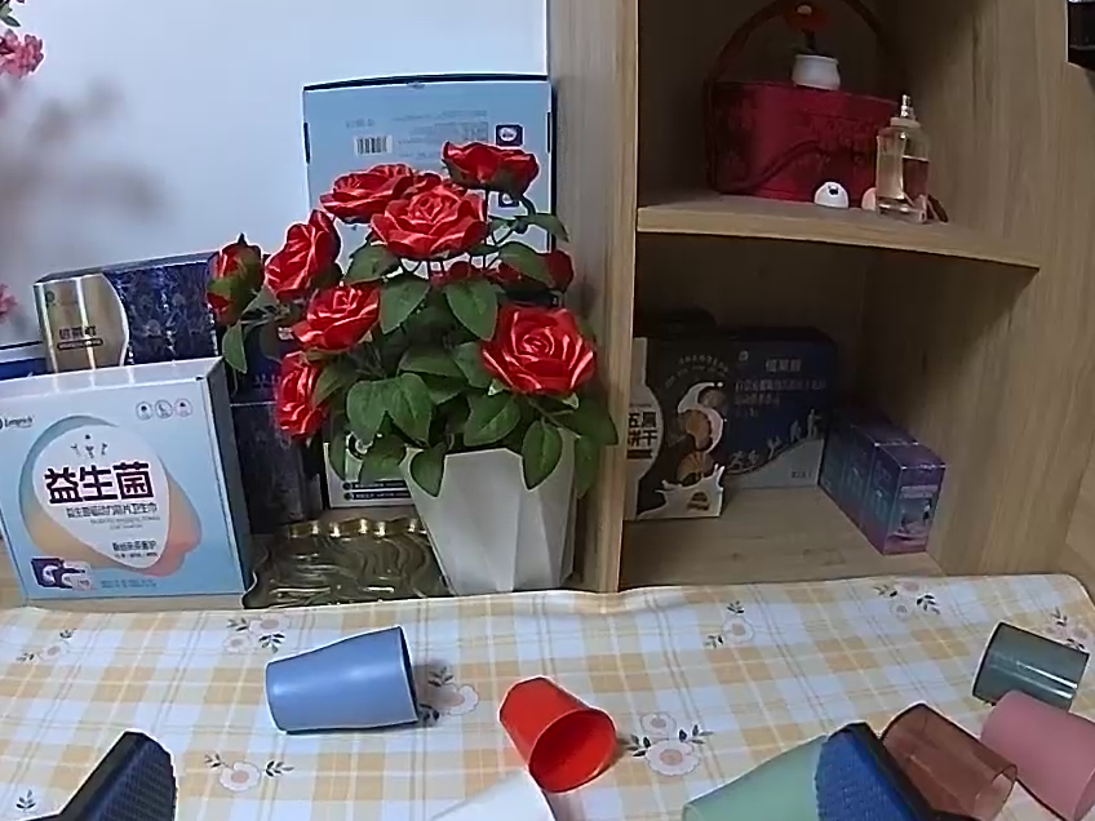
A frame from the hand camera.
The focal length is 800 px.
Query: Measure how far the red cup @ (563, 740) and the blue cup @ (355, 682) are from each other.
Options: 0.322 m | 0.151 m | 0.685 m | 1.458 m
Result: 0.151 m
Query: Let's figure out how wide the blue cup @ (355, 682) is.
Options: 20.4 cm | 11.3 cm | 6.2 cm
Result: 6.2 cm
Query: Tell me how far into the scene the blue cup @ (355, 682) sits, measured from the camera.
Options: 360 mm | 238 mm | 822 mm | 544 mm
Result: 544 mm
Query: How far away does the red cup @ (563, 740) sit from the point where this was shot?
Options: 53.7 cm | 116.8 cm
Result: 53.7 cm
